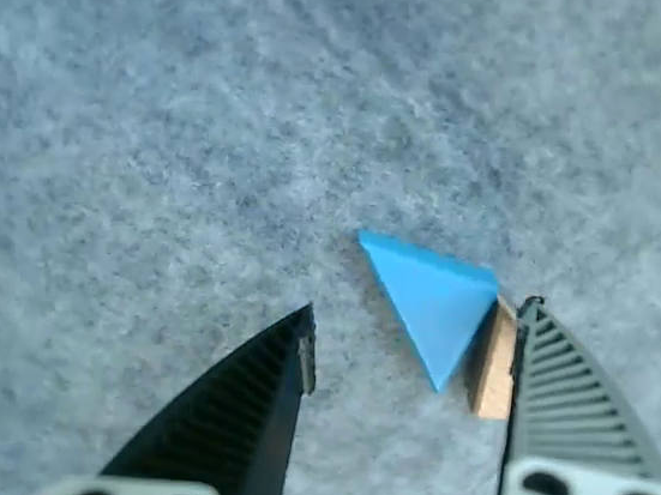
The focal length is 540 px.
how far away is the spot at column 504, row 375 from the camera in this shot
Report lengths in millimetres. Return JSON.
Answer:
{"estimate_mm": 131}
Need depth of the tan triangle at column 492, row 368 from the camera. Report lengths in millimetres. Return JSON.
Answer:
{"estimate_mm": 130}
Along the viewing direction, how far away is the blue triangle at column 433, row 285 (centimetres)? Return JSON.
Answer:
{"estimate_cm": 12.1}
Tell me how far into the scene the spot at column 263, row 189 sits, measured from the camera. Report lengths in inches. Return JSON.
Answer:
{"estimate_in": 4.8}
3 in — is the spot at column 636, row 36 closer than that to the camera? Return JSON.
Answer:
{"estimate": false}
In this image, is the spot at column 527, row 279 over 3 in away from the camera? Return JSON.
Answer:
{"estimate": true}
